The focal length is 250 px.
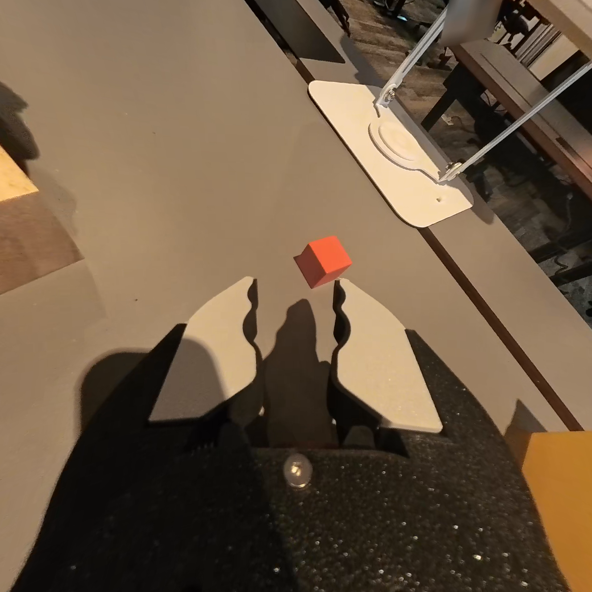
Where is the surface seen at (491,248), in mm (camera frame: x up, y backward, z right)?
(59, -310, 243)

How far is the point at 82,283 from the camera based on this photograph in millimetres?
135

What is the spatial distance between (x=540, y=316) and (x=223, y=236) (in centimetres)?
35.9

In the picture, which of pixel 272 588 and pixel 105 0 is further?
pixel 105 0

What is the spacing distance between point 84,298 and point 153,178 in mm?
95

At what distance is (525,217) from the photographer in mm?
2390

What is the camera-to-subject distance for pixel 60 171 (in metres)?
0.154

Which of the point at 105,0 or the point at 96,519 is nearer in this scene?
the point at 96,519

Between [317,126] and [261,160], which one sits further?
[317,126]

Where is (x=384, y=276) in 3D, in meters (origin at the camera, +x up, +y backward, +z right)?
(0.017, -0.222, 0.079)

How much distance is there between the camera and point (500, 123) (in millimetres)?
1337

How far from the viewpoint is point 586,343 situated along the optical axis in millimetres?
301

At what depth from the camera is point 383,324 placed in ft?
0.299

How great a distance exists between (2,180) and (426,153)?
40.6 cm

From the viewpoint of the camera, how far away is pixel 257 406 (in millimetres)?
77

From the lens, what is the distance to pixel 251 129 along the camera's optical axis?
0.235 metres

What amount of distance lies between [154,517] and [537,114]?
5.721 feet
